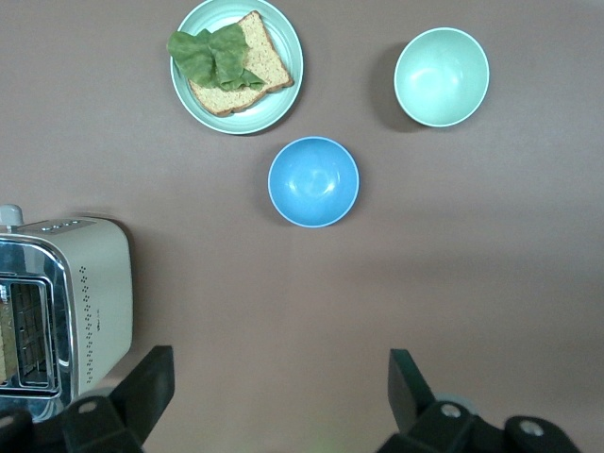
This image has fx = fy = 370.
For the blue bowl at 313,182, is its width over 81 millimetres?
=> yes
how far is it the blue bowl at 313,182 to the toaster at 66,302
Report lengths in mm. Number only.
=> 379
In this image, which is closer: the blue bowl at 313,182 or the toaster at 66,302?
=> toaster
